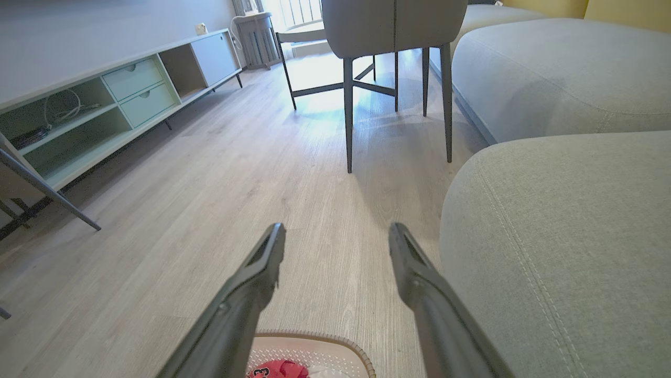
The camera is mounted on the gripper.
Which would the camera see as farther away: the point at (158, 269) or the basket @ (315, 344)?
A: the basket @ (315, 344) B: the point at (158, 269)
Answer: B: the point at (158, 269)
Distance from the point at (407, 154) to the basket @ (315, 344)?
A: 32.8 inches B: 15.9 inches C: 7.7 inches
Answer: A: 32.8 inches
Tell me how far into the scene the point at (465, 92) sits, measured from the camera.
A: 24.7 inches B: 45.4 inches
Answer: B: 45.4 inches
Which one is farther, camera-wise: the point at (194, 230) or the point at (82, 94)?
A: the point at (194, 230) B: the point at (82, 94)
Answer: B: the point at (82, 94)
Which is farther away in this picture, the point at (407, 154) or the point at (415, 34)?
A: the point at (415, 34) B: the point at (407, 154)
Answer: B: the point at (407, 154)
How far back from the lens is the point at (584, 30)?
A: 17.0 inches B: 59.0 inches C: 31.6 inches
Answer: C: 31.6 inches
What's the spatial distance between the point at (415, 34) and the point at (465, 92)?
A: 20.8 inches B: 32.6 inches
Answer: A: 20.8 inches
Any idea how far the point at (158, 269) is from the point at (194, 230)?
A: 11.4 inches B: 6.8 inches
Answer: B: 6.8 inches
